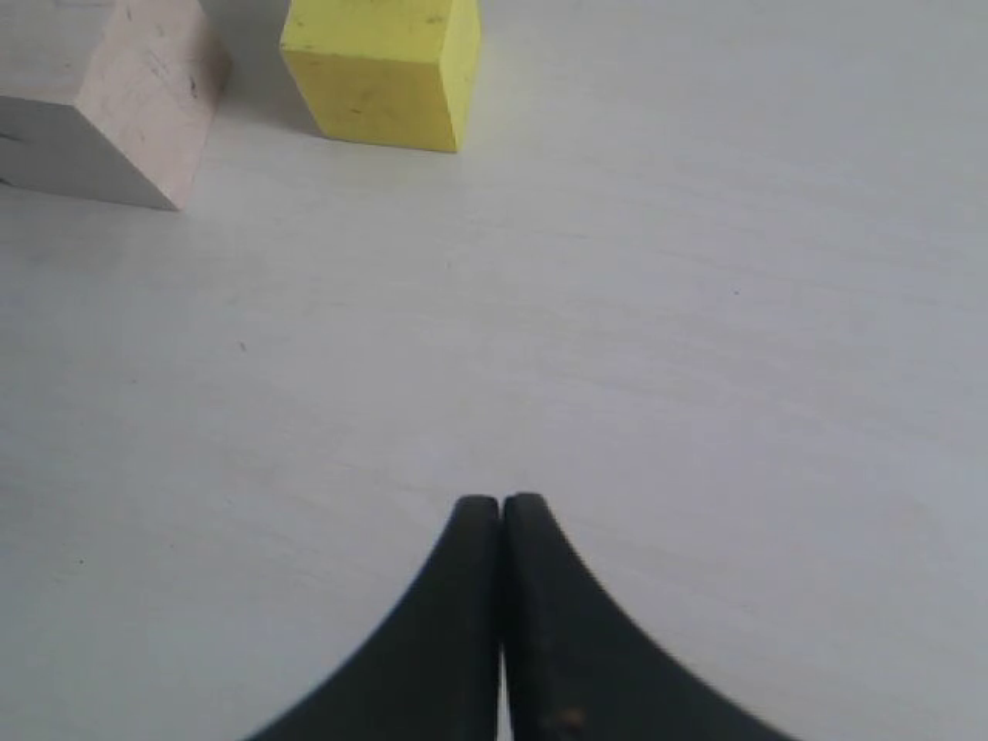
Q1. For a person facing the camera, which one is on their left, the large pale wood cube seen at (111, 84) or the yellow cube seen at (382, 68)?
A1. the yellow cube

Q2. Suppose the large pale wood cube seen at (111, 84) is pushed on its right side, camera view. Does it slide toward the yellow cube seen at (382, 68)?
A2. no

